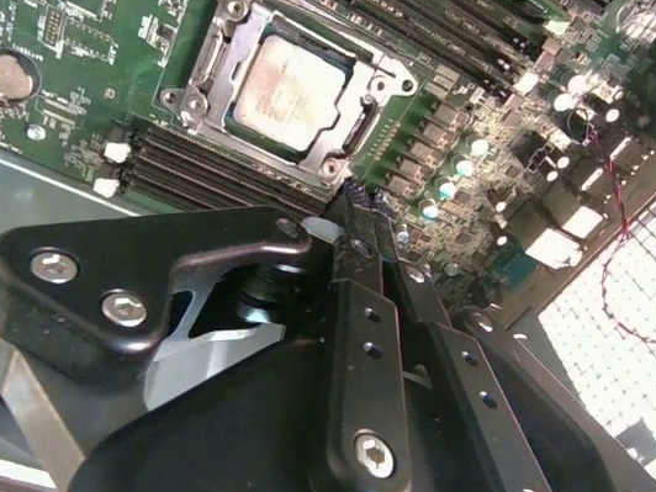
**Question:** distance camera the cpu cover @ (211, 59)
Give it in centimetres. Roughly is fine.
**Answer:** 21

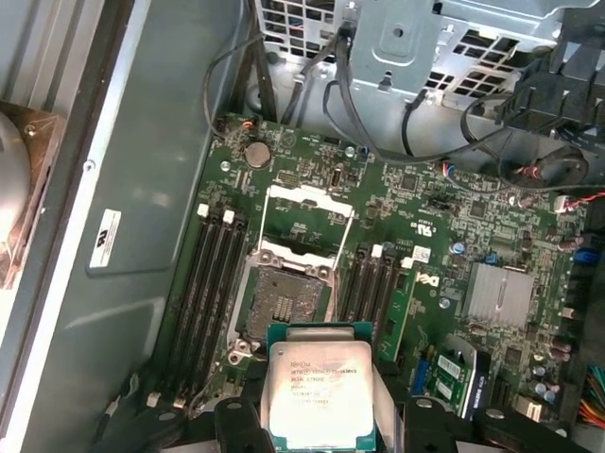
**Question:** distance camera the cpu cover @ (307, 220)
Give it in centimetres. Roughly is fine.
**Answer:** 30

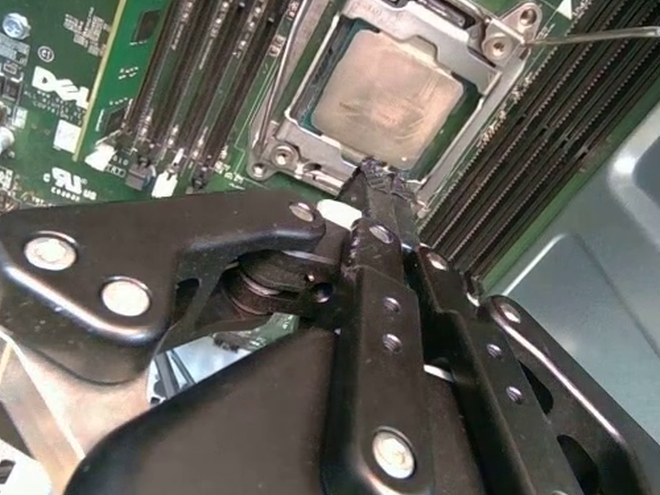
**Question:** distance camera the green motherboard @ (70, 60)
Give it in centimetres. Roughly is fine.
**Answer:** 18

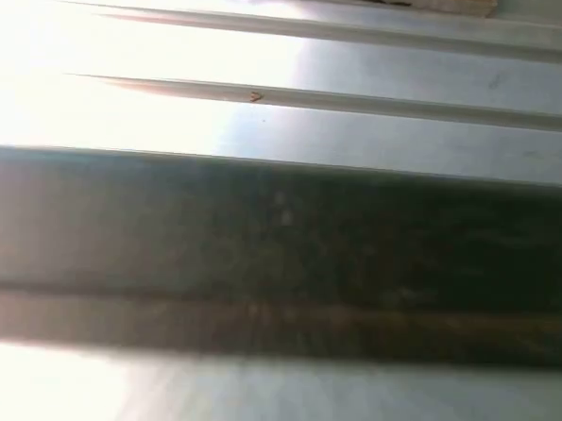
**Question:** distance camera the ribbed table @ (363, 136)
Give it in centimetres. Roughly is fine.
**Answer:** 20

